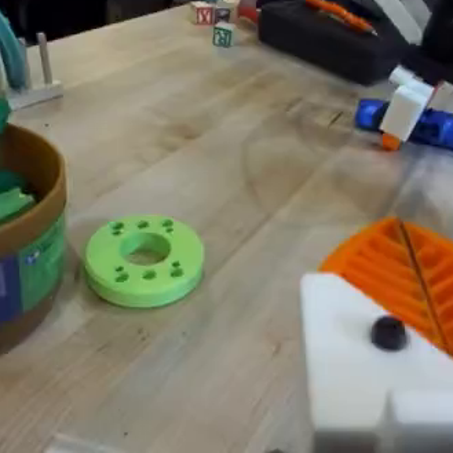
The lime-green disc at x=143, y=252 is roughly 83 mm across.
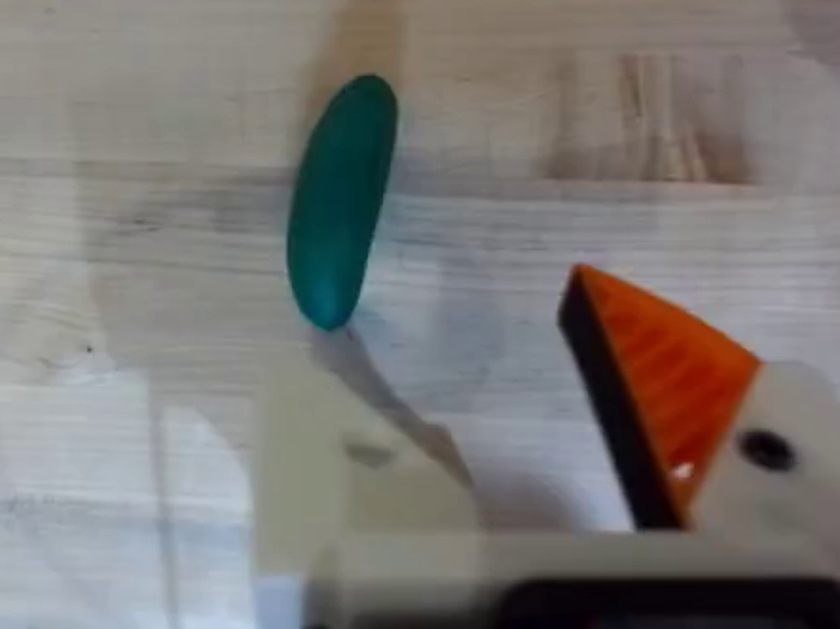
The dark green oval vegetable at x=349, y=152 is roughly 30 mm across.
